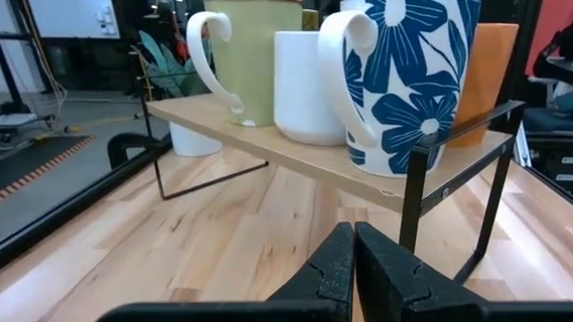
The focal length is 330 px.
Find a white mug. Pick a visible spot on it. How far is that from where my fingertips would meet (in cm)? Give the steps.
Where the fingertips would meet: pixel (352, 236), depth ≈ 11.0 cm
White mug: pixel (306, 121), depth ≈ 27.6 cm
Forward = object depth - fingertip depth = 27.6 - 11.0 = 16.6 cm
Right of the fingertips ≈ -2.3 cm
Down from the fingertips ≈ -6.8 cm
Total distance = √(forward² + right² + down²) = √(16.6² + (-2.3)² + (-6.8)²) = 18.1 cm
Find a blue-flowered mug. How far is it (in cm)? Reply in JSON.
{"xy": [394, 71], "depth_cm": 19.2}
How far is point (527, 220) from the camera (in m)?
0.466
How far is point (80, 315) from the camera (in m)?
0.303
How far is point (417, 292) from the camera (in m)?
0.061
